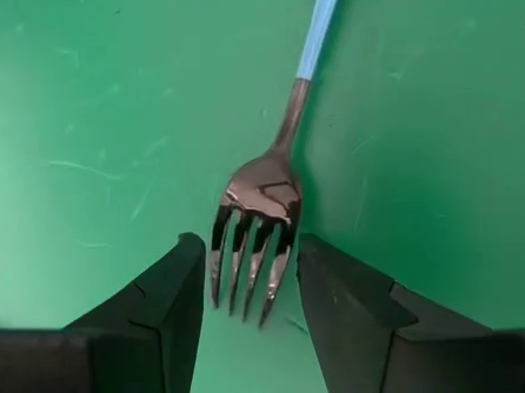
the fork near (261, 234) distance to camera - 0.112 m
pre-approach end effector alignment for the fork near (261, 234) - 0.002 m right and 0.003 m up
